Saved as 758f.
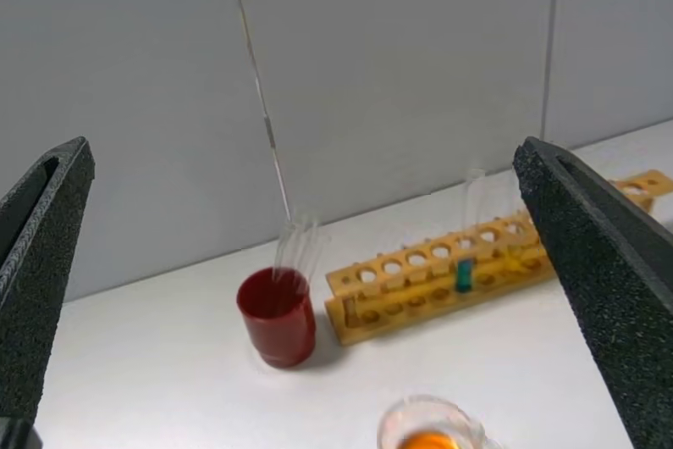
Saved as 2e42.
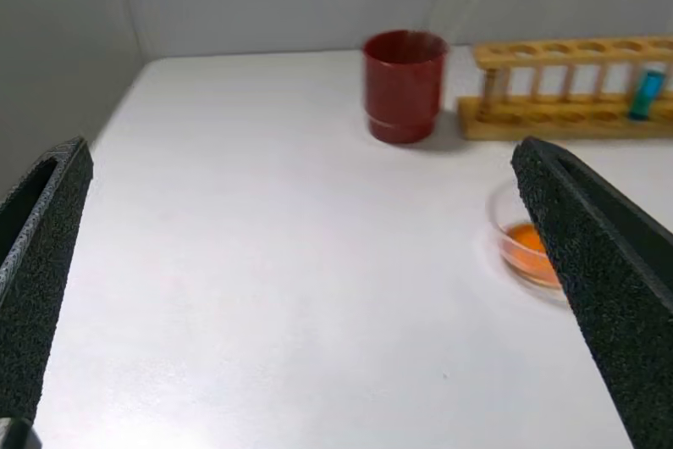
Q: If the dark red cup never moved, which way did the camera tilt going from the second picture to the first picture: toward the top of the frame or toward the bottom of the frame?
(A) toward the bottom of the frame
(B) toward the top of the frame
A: B
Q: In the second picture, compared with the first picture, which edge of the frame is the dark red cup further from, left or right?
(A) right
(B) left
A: B
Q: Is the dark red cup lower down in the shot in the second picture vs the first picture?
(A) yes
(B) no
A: B
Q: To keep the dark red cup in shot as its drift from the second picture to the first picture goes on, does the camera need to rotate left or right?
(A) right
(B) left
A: B
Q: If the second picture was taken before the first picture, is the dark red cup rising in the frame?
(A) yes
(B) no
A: B
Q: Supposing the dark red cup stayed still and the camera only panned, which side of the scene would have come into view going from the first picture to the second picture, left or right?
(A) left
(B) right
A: A
